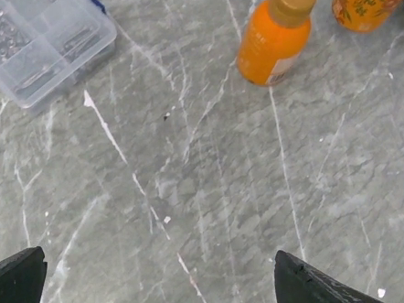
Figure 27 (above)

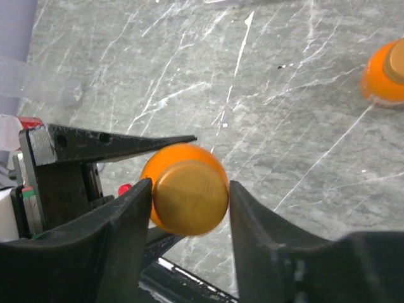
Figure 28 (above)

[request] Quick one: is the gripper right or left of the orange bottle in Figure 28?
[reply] left
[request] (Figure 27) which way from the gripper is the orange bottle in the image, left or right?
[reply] right
